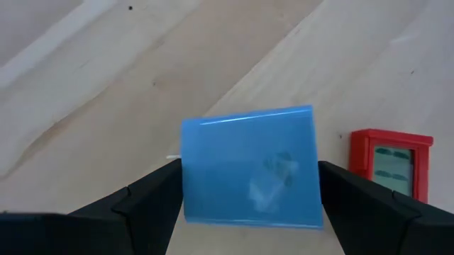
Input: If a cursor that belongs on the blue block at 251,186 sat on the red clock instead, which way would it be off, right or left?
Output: right
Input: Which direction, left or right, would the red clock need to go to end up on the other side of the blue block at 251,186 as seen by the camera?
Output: left
